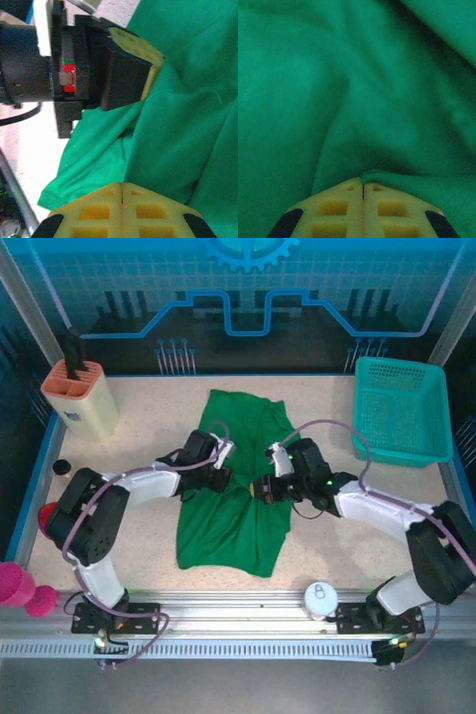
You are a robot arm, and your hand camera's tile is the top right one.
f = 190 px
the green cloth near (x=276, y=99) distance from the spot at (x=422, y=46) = 9 cm
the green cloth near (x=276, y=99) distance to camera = 11 cm
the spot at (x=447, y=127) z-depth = 10 cm
